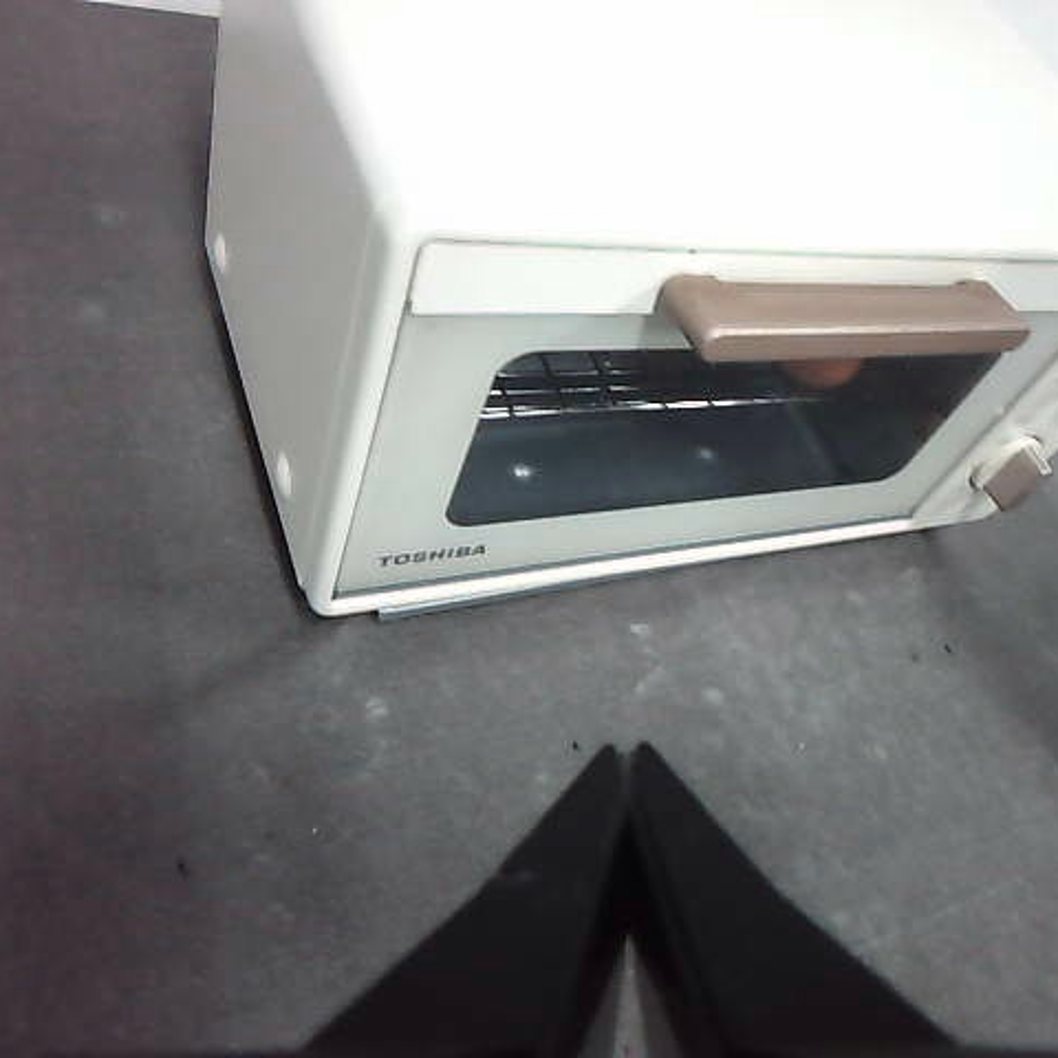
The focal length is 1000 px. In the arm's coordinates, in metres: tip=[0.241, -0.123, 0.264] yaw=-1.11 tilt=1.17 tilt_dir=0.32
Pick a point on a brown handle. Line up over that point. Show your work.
Brown handle: at (732, 320)
Going straight down, the gripper lands: below the picture
Error right in the picture ≈ 0.043 m
Error up in the picture ≈ 0.177 m
Picture right, in the arm's axes = (cos(yaw), sin(yaw)) = (cos(-1.11), sin(-1.11)) = (0.445, -0.896)
Picture up, in the arm's axes = (-sin(yaw), cos(yaw)) = (0.896, 0.445)
Move = error right * picture right + error up * picture up = 0.043 * (0.445, -0.896) + 0.177 * (0.896, 0.445) = (0.178, 0.040) m
Goal = tip + move = (0.241, -0.123) + (0.178, 0.040) = (0.419, -0.083) m
Distance to move = sqrt(0.178^2 + 0.040^2) = 0.182 m
Already lined up (within 0.02 m)? 0.182 >= 0.02, so no
